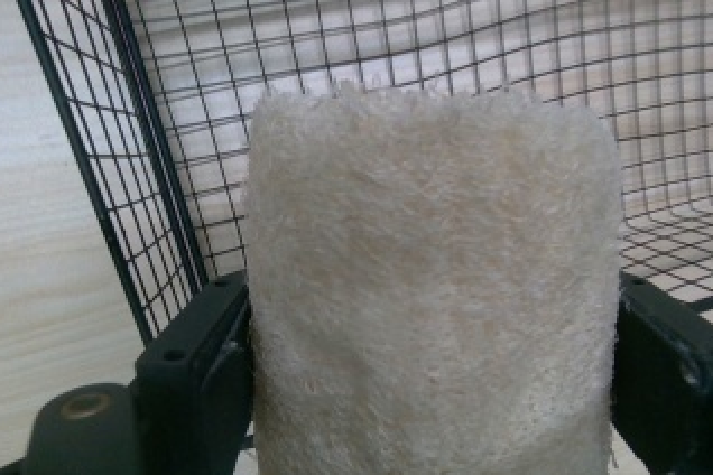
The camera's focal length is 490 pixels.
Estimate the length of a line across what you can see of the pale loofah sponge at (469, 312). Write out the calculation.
Real size ≈ 5.8 cm
Opposite edges: (254, 312), (615, 312)
Size in pixels = 615 - 254 = 361 px
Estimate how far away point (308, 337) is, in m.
0.073
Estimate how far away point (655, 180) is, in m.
0.244
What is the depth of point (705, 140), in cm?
24.6
